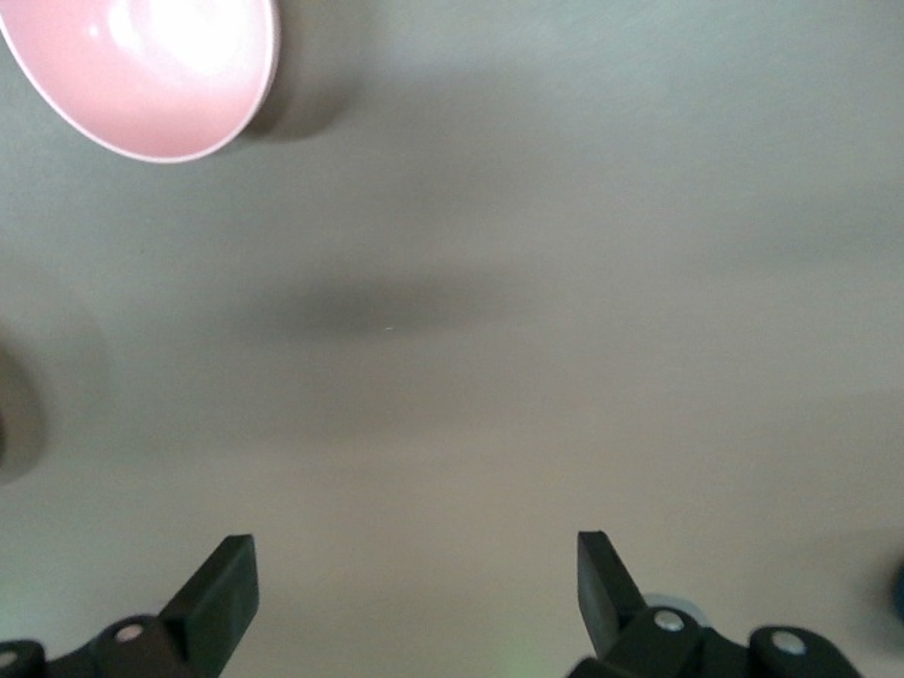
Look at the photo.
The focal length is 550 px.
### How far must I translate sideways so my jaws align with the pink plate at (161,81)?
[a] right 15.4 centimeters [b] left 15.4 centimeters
[b]

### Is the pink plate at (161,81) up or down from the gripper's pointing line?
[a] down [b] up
[b]

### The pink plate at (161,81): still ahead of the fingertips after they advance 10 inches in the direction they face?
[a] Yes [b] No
[b]

